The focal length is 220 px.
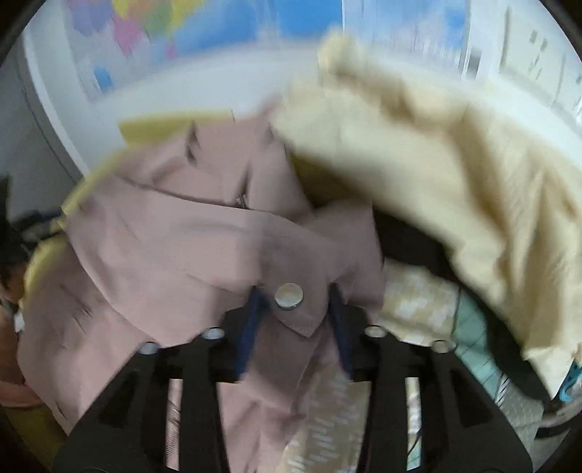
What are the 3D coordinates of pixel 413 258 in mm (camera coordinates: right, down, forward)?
(116, 20, 191)

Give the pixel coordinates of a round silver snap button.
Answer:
(289, 295)

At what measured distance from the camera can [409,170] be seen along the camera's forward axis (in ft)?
0.477

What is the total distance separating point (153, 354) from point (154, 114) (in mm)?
535

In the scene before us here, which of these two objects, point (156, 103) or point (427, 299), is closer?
point (427, 299)

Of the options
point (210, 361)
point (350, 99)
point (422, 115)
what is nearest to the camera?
point (210, 361)

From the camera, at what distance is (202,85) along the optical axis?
0.300 meters

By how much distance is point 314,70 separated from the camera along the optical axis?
22.9cm

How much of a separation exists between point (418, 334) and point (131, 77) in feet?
2.189

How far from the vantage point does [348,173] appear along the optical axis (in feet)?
0.575

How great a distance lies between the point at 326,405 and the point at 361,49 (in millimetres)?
355

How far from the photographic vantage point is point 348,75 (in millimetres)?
163

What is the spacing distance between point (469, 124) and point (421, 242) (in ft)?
0.368

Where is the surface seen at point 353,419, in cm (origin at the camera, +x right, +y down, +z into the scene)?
(5.2, 15.3, 13.7)

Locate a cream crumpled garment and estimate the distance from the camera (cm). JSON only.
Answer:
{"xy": [437, 175], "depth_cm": 13.7}

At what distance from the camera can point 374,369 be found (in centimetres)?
6.4

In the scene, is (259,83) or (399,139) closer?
(399,139)

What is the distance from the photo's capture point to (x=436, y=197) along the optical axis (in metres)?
0.136

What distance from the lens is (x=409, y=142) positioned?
14.7 cm
